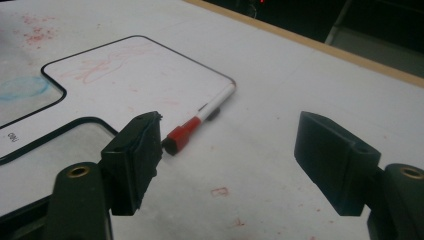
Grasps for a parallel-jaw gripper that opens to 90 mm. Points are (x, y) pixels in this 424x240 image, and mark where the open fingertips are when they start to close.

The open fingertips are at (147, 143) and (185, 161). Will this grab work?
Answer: No

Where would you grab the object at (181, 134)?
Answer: [[176, 111], [217, 134]]

